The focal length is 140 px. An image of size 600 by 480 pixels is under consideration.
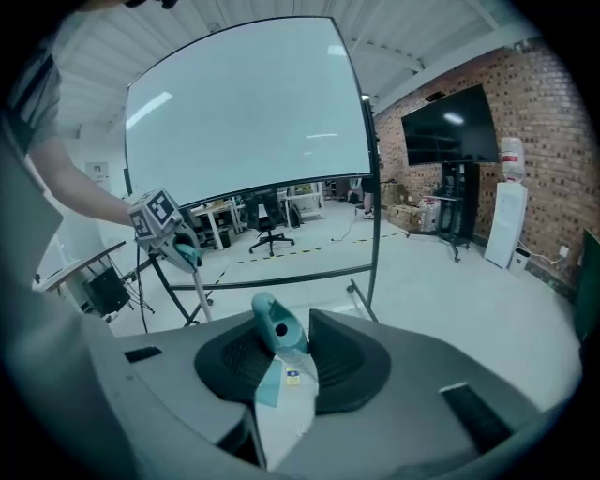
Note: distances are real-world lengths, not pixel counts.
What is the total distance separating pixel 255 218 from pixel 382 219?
2.309 m

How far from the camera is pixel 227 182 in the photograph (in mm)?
500

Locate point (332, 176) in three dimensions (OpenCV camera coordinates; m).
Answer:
(0.140, -0.237, 0.507)

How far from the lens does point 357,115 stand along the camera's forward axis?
41.9 centimetres

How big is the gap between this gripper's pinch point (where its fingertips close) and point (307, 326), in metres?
0.844

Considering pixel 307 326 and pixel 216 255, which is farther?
pixel 216 255

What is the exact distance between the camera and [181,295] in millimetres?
1174

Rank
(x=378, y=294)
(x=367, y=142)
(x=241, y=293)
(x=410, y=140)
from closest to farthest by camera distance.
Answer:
1. (x=367, y=142)
2. (x=378, y=294)
3. (x=241, y=293)
4. (x=410, y=140)

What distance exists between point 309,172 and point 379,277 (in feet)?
3.472

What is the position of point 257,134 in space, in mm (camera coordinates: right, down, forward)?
(-140, -381, 441)

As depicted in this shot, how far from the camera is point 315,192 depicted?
10.249 feet

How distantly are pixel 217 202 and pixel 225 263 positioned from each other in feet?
4.266

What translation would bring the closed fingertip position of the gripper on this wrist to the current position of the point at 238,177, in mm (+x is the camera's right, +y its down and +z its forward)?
(-212, -286, 390)

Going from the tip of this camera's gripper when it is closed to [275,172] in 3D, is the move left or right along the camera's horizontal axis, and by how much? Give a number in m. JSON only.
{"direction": "left", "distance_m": 0.070}

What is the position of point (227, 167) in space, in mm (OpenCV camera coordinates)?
(-262, -273, 479)

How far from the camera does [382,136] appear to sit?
8.271 ft

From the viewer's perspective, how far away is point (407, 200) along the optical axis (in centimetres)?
239.4

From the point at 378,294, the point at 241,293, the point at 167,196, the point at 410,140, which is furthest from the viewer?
the point at 410,140

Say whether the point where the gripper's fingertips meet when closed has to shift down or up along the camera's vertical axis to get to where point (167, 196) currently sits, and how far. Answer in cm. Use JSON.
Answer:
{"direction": "up", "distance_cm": 13.7}

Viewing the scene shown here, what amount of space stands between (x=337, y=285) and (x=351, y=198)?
4.093 metres

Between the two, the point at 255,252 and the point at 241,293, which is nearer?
the point at 241,293

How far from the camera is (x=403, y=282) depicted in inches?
37.50

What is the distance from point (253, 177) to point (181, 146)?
0.356m

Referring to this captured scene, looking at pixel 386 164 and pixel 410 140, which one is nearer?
pixel 410 140

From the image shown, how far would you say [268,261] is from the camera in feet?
5.466

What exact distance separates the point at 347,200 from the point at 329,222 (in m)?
2.555

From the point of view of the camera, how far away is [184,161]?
453mm
